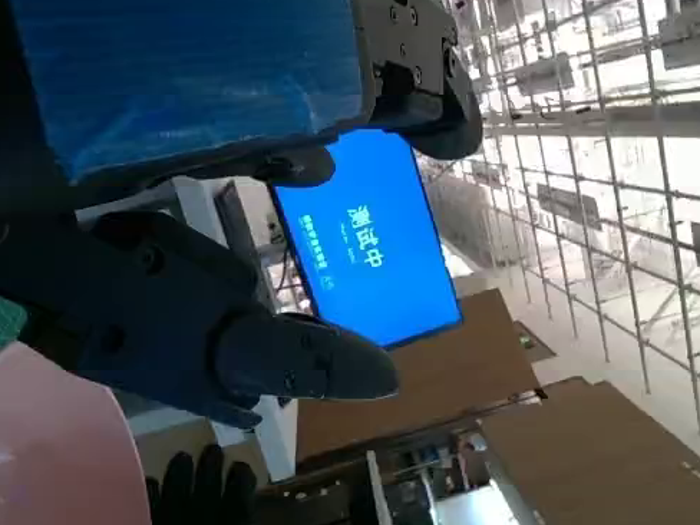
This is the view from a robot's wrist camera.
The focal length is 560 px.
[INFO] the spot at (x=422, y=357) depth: 3.90 m
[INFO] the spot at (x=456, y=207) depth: 6.18 m
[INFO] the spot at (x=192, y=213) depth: 1.13 m
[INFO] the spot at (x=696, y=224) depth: 3.30 m
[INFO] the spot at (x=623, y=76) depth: 3.61 m
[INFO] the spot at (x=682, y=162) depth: 3.32 m
